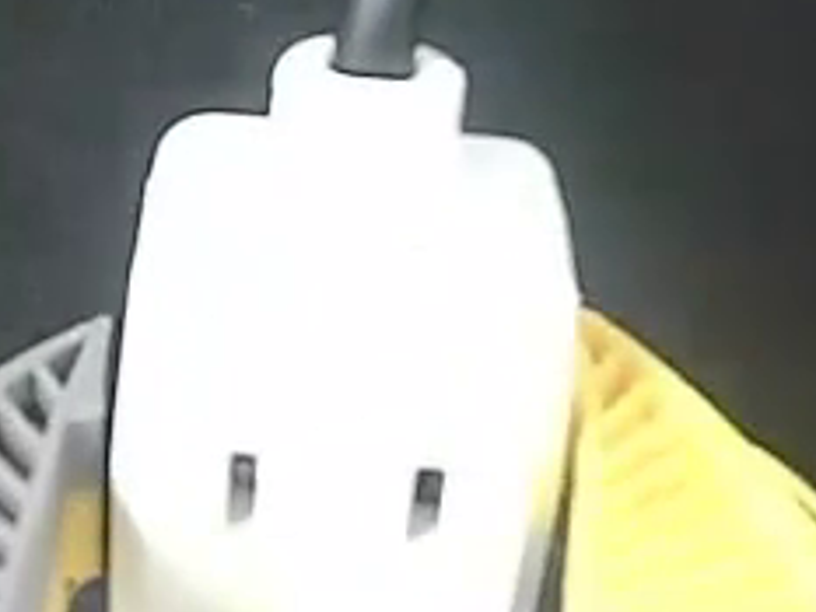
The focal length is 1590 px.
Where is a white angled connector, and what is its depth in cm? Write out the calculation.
Location: (344, 379)
Edges: (109, 492), (547, 547)
Apparent size = sqrt((547 - 109)^2 + (547 - 492)^2) = 441 px
Actual size: about 3.0 cm
Depth = focal length * actual size / apparent size = 1590 * 3.0 / 441 = 10.8 cm
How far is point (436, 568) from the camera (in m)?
0.107
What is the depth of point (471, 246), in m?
0.107
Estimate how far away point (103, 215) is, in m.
0.197
